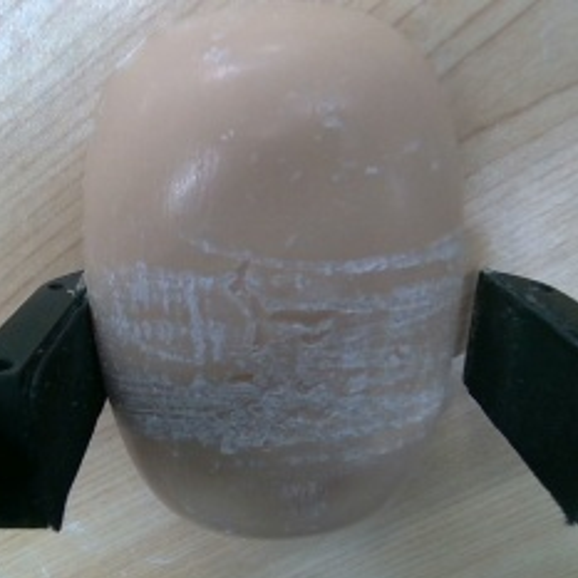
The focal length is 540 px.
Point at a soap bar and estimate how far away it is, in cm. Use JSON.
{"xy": [274, 179], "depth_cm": 6.3}
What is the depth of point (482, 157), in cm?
9.1
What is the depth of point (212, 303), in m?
0.068
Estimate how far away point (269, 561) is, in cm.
13.3
